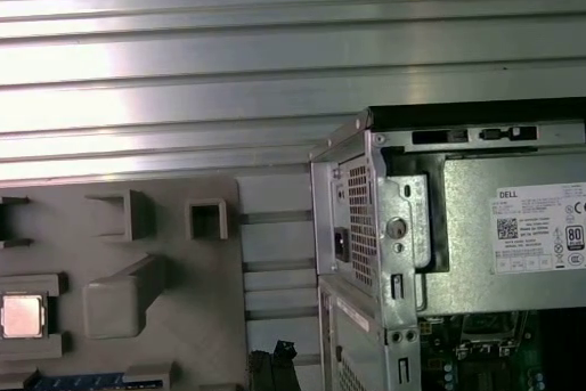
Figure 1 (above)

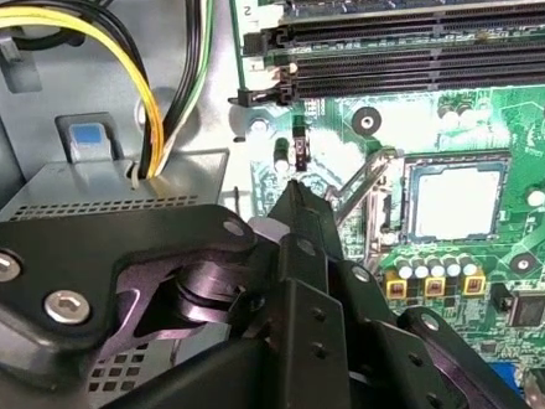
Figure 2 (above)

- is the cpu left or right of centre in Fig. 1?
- Left.
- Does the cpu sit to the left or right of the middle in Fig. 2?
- Right.
